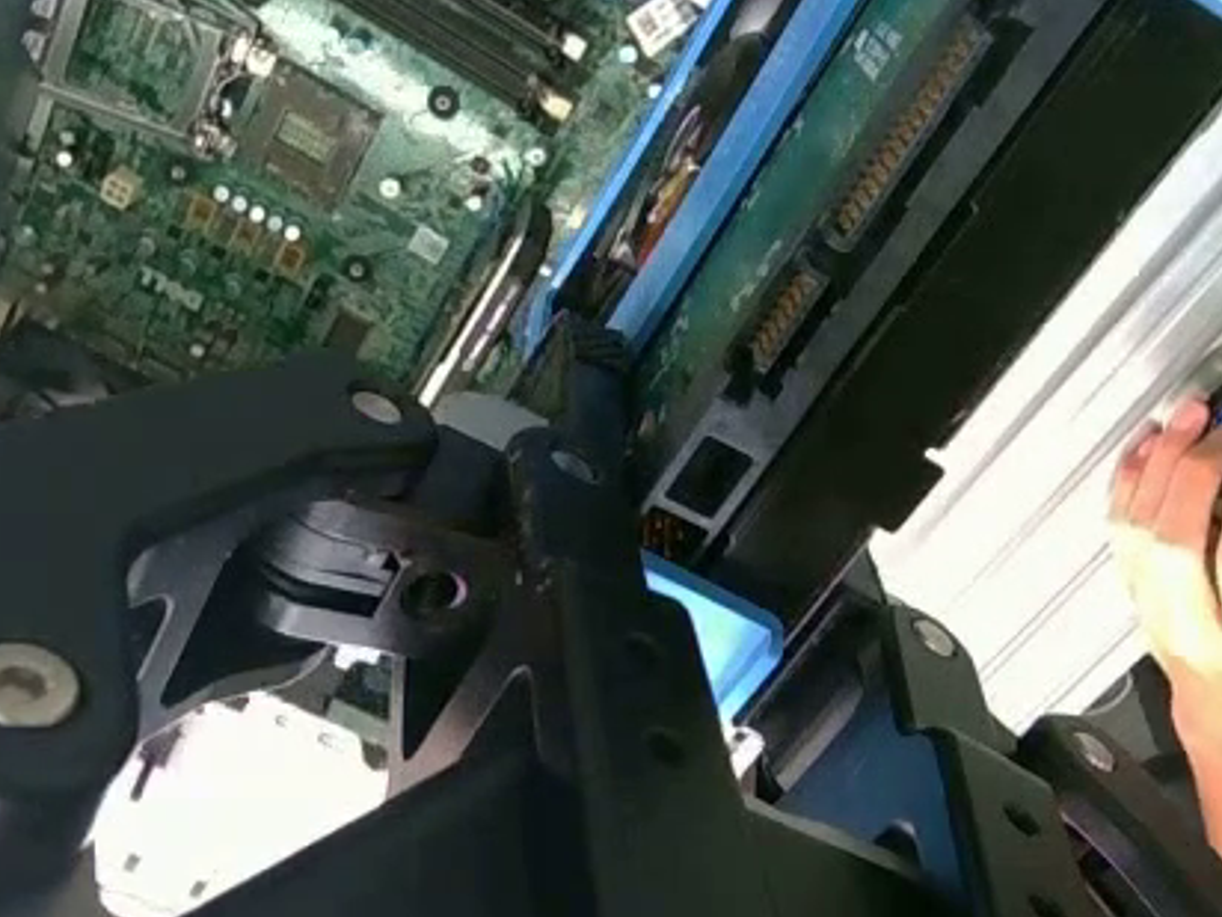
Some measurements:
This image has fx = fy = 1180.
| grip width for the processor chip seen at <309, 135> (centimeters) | 3.9 |
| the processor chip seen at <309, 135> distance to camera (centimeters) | 43.3 |
